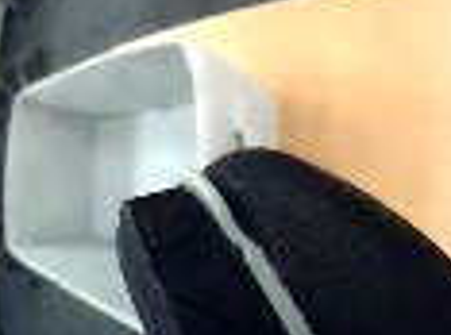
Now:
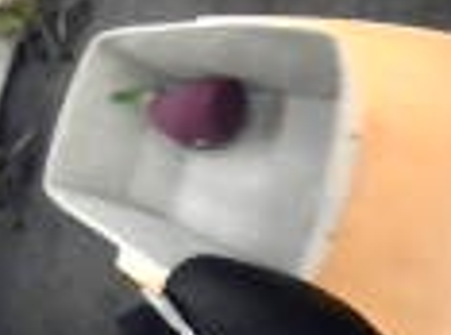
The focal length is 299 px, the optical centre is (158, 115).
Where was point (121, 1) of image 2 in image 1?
[72, 42]
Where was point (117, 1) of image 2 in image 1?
[69, 43]
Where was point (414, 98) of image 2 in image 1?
[321, 73]
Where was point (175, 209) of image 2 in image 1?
hidden
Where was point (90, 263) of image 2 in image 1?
hidden
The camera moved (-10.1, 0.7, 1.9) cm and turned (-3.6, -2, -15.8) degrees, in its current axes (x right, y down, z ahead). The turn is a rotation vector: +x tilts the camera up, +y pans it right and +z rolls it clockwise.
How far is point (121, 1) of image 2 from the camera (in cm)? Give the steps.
In image 1: (72, 42)
Lens distortion: too large to triangulate
Estimated depth ≈ 202.8 cm
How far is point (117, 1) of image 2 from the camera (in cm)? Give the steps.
In image 1: (69, 43)
Lens distortion: too large to triangulate
Estimated depth ≈ 205.3 cm
